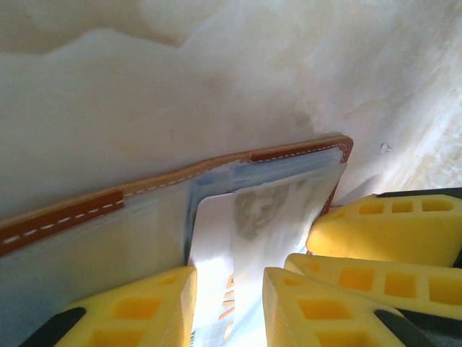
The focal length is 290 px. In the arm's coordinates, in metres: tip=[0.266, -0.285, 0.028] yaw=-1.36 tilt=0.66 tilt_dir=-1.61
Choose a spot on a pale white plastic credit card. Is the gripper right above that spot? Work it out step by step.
Pale white plastic credit card: at (250, 214)
Where the gripper would land: (214, 263)
Gap right in the image ≈ 0.015 m
Gap up in the image ≈ 0.015 m
Image right, in the arm's axes = (cos(yaw), sin(yaw)) = (cos(-1.36), sin(-1.36)) = (0.209, -0.978)
Image up, in the arm's axes = (-sin(yaw), cos(yaw)) = (0.978, 0.209)
Move = gap right × image right + gap up × image up = 0.015 × (0.209, -0.978) + 0.015 × (0.978, 0.209) = (0.018, -0.012) m
New position = tip + move = (0.266, -0.285) + (0.018, -0.012) = (0.284, -0.297) m
Length of the move = √(0.018² + (-0.012)²) = 0.022 m
Lined up (within 0.02 m)? 0.022 ≥ 0.02, so no
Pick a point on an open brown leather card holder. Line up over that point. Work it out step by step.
Open brown leather card holder: at (65, 217)
Where the gripper would land: (214, 263)
Gap right in the image ≈ -0.036 m
Gap up in the image ≈ 0.040 m
Image right, in the arm's axes = (cos(yaw), sin(yaw)) = (cos(-1.36), sin(-1.36)) = (0.209, -0.978)
Image up, in the arm's axes = (-sin(yaw), cos(yaw)) = (0.978, 0.209)
Move = gap right × image right + gap up × image up = -0.036 × (0.209, -0.978) + 0.040 × (0.978, 0.209) = (0.032, 0.044) m
New position = tip + move = (0.266, -0.285) + (0.032, 0.044) = (0.298, -0.241) m
Length of the move = √(0.032² + 0.044²) = 0.054 m
Lined up already (within 0.02 m)? 0.054 ≥ 0.02, so no
